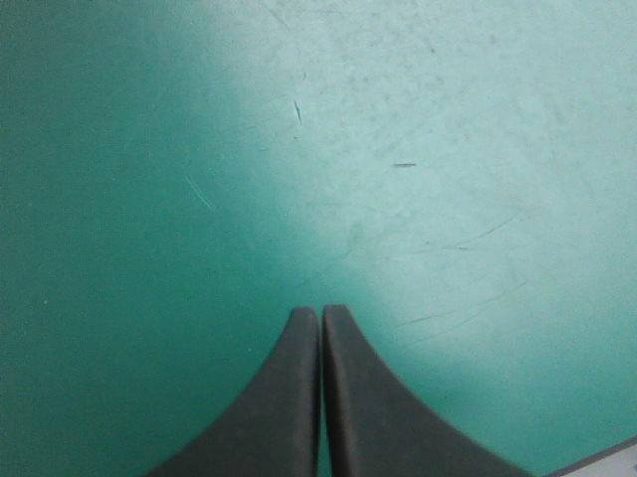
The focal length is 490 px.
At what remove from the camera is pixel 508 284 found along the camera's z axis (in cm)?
19.0

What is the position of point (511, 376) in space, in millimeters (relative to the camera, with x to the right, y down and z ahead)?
(73, 61, 186)

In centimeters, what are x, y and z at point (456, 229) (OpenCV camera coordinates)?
(5.6, 0.6, 19.4)

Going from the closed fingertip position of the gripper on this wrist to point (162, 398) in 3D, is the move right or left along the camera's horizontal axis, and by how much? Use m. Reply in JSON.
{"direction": "left", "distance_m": 0.060}

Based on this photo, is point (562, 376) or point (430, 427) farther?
point (562, 376)

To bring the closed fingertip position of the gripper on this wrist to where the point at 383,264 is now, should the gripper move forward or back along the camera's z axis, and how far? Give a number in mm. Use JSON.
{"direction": "forward", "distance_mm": 74}

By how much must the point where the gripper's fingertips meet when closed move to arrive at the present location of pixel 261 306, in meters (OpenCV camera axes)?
(-0.023, 0.005, 0.075)

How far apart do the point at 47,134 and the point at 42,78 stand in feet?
0.09

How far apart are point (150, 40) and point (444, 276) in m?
0.16

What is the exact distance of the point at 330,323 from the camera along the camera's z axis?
0.10 m

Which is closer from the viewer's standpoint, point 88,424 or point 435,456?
point 435,456

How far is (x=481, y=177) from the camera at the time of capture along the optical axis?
0.645 feet

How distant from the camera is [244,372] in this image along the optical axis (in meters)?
0.19

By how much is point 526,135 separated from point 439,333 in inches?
3.38

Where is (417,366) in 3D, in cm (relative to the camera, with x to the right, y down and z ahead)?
(3.9, 5.8, 18.8)

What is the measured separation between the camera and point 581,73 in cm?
20.0

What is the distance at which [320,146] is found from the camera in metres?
0.20

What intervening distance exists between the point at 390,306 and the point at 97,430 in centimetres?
12.3

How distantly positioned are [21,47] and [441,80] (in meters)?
0.18

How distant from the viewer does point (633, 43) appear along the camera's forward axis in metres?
0.20

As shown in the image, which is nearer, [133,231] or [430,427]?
[430,427]

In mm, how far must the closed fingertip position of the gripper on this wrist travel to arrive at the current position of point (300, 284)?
76

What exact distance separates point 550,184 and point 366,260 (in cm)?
7.8

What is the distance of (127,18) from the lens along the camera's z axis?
0.22m

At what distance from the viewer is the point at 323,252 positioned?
19.7 cm
